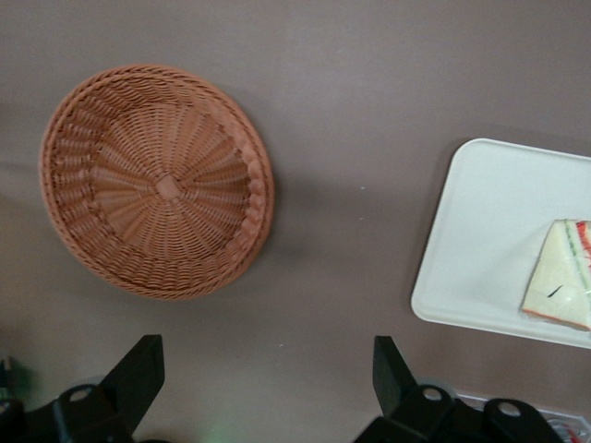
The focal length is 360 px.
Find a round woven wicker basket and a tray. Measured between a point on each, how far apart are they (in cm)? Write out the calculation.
Round woven wicker basket: at (156, 180), depth ~ 48.1 cm
Tray: at (479, 248), depth ~ 49.9 cm
Gap across the image ~ 45.5 cm
Depth gap = 49.9 - 48.1 = 1.8 cm
Straight-line distance = sqrt(gap across the image**2 + depth gap**2) = sqrt(45.5**2 + 1.8**2) = 45.5 cm
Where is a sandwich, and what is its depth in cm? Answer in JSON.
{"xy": [560, 288], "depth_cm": 45.4}
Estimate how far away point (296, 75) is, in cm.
44.6
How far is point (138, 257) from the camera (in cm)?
50.8
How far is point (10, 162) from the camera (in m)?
0.499
